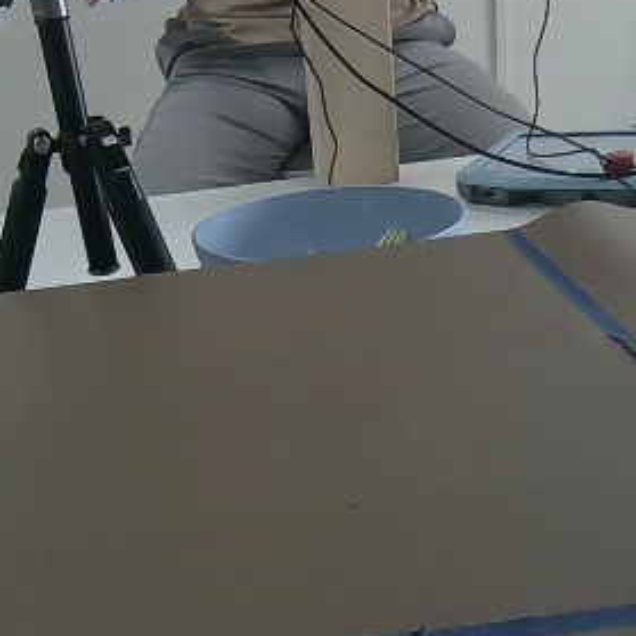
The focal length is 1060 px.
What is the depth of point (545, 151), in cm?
116.2
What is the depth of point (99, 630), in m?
0.335
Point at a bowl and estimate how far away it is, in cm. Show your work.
Position in the image: (333, 217)
Endpoints: (192, 239), (460, 202)
Size in pixels = √((460 - 192)² + (239 - 202)²) = 271 px
Actual size ≈ 19.7 cm
Depth = focal length × actual size / size in pixels = 1060 × 19.7 / 271 = 77.1 cm
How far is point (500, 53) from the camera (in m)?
2.454
